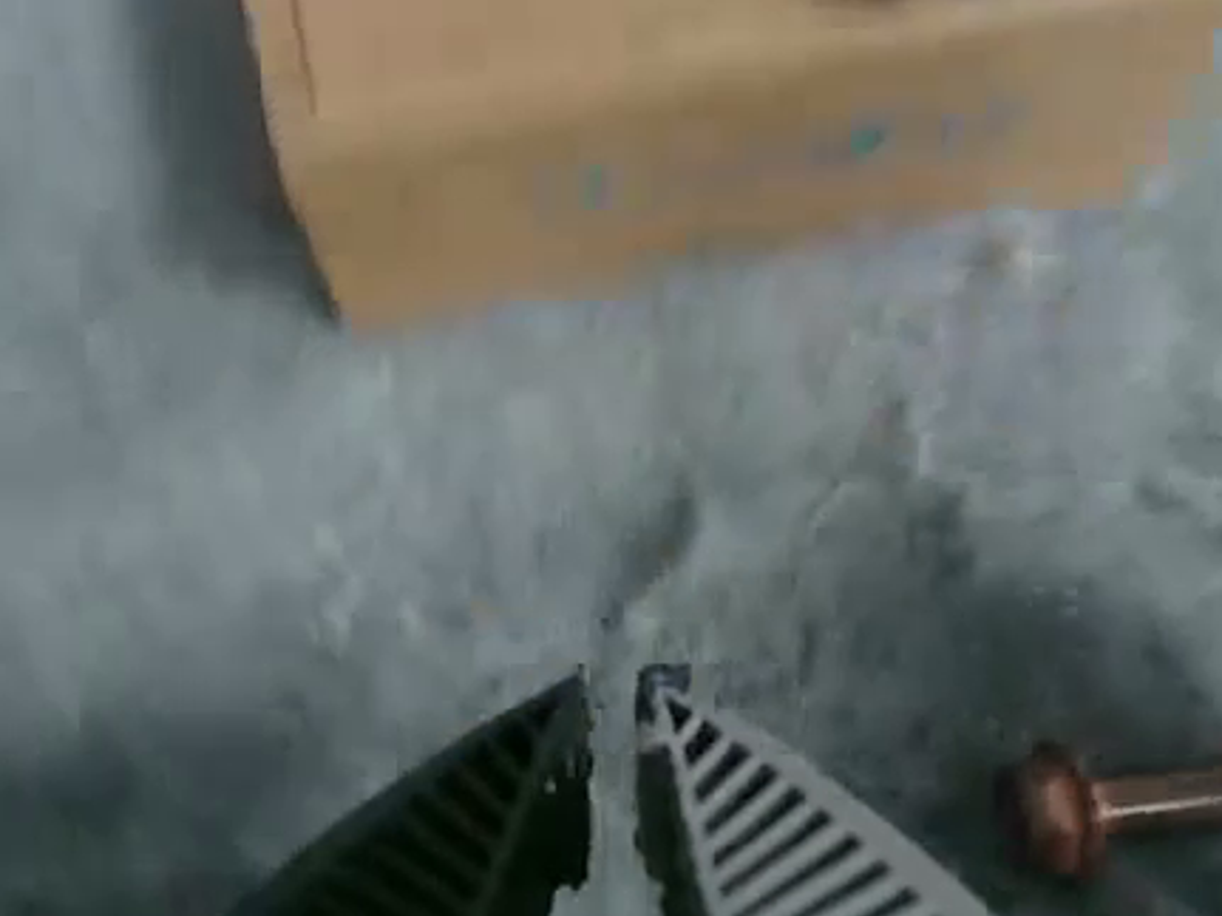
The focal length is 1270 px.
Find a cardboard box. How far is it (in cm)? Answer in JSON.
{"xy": [710, 103], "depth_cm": 18.5}
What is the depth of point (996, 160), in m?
0.212
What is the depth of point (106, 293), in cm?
23.5
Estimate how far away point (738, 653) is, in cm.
20.5
